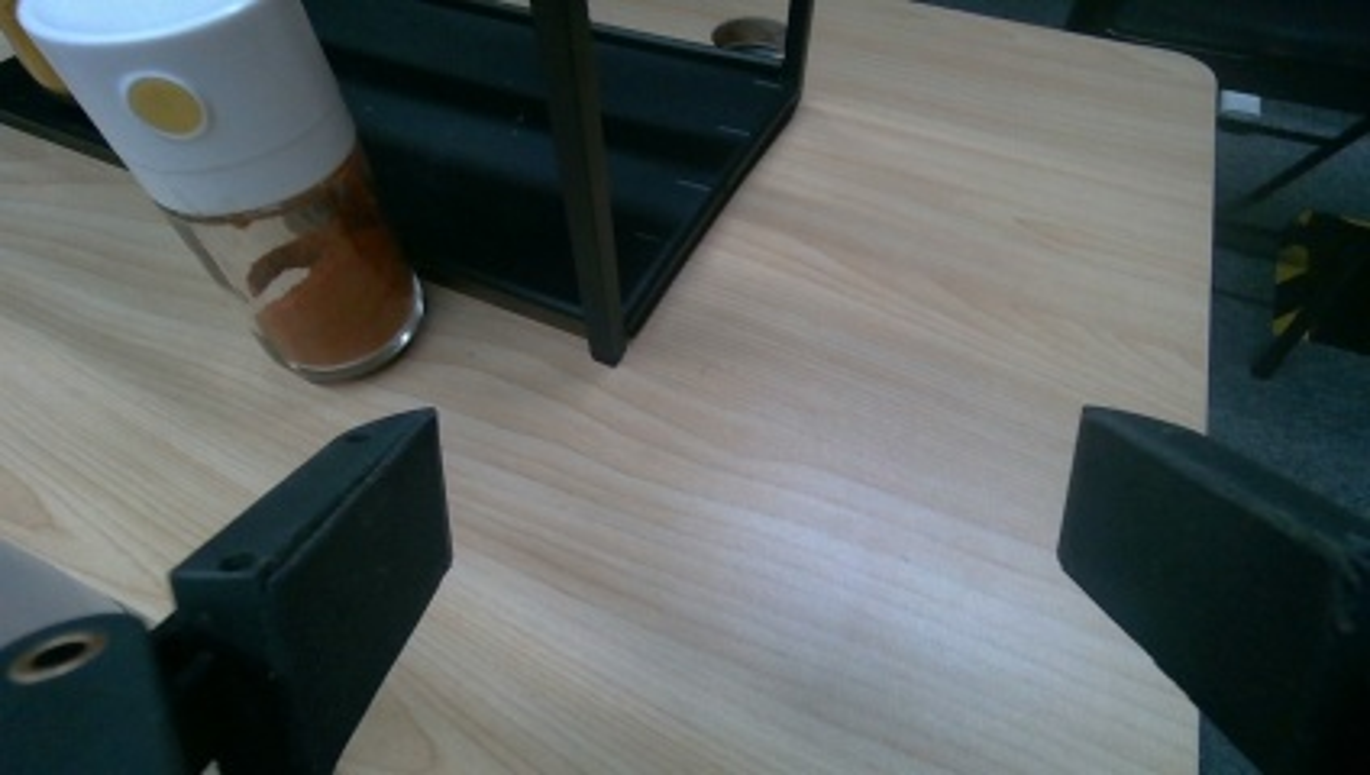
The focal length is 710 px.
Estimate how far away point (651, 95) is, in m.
0.354
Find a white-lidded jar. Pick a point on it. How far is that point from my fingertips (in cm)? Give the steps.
Where the fingertips would meet: pixel (739, 428), depth ≈ 11.2 cm
White-lidded jar: pixel (198, 75), depth ≈ 16.4 cm
Forward = object depth - fingertip depth = 16.4 - 11.2 = 5.2 cm
Right of the fingertips ≈ -12.3 cm
Down from the fingertips ≈ -8.0 cm
Total distance = √(forward² + right² + down²) = √(5.2² + (-12.3)² + (-8.0)²) = 15.6 cm
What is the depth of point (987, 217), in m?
0.315
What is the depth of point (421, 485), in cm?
8.0
